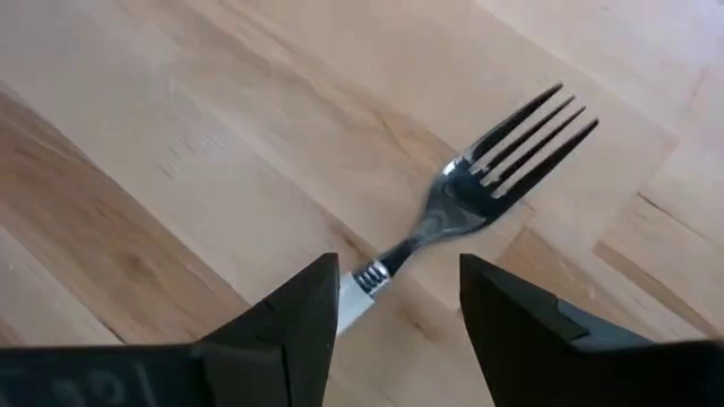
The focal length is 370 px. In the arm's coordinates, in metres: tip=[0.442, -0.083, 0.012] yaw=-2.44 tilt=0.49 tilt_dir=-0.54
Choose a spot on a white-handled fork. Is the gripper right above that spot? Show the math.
White-handled fork: pixel (481, 185)
Spot straight below the gripper: (407, 263)
Error right in the image ≈ 0.025 m
Error up in the image ≈ 0.026 m
Image right, in the arm's axes = (cos(yaw), sin(yaw)) = (cos(-2.44), sin(-2.44)) = (-0.764, -0.645)
Image up, in the arm's axes = (-sin(yaw), cos(yaw)) = (0.645, -0.764)
Move = error right * image right + error up * image up = 0.025 * (-0.764, -0.645) + 0.026 * (0.645, -0.764) = (-0.002, -0.036) m
New position = tip + move = (0.442, -0.083) + (-0.002, -0.036) = (0.440, -0.119) m
Length of the move = sqrt((-0.002)^2 + (-0.036)^2) = 0.036 m
Lined up (within 0.02 m)? 0.036 >= 0.02, so no
